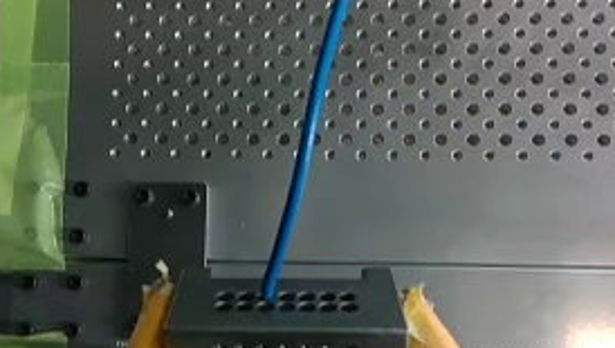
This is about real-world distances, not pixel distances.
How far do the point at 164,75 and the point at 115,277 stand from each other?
0.445 ft

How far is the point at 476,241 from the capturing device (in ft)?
1.393

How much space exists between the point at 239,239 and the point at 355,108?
0.113 meters

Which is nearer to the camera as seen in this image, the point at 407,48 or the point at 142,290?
the point at 142,290

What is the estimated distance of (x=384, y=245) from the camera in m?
0.424

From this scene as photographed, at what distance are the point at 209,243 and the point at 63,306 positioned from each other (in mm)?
100

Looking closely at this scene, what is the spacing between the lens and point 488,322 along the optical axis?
415 millimetres

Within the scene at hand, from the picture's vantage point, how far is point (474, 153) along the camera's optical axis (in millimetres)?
435

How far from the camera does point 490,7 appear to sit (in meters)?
0.458

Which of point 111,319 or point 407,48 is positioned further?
point 407,48

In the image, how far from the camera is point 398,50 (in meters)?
0.448

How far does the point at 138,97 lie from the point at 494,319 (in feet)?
0.876

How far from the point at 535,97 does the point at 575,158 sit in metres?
0.046

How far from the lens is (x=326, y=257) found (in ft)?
1.388

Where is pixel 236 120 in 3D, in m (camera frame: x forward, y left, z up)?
(0.440, 0.046, 0.035)

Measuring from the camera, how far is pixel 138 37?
451 millimetres

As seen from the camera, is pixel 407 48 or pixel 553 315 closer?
pixel 553 315

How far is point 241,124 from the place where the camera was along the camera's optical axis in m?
0.440

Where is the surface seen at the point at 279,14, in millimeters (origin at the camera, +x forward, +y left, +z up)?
(453, 19, 105)

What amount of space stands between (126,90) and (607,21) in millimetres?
313

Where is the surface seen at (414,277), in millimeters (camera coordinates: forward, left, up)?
(421, -66, -64)
